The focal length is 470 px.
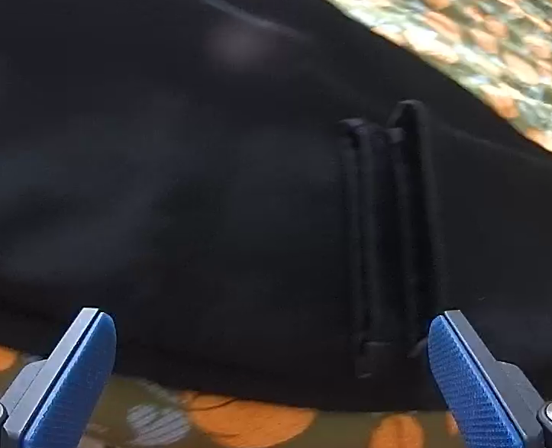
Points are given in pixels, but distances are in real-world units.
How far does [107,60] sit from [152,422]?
15.1 cm

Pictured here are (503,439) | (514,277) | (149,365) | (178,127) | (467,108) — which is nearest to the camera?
(503,439)

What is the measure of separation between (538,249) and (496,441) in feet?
0.694

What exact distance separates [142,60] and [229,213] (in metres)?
0.081

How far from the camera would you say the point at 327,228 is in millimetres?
201

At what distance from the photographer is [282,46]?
0.242m

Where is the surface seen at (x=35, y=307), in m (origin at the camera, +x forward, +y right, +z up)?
(0.141, -0.080, -0.029)

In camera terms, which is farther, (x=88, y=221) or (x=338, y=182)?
(x=338, y=182)

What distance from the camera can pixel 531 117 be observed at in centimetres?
35.5

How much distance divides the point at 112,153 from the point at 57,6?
80 mm

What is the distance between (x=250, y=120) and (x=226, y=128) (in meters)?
0.014

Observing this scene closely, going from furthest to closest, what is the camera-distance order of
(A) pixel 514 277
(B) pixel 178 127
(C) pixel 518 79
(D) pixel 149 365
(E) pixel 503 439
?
(C) pixel 518 79 > (A) pixel 514 277 > (B) pixel 178 127 > (D) pixel 149 365 > (E) pixel 503 439

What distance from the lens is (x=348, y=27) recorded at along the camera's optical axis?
269 millimetres

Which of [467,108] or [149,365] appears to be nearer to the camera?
[149,365]

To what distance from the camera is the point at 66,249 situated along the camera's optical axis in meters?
0.152

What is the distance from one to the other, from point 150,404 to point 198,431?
0.073ft

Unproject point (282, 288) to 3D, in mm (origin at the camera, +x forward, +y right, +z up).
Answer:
(180, 2, -25)

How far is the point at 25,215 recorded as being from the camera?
152 millimetres

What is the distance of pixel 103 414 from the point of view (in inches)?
6.16

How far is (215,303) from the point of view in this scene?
16.7 centimetres

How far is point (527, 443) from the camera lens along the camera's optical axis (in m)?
0.068

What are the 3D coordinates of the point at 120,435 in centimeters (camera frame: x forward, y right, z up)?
(16.1, -5.9, -8.2)

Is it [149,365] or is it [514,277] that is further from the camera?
[514,277]
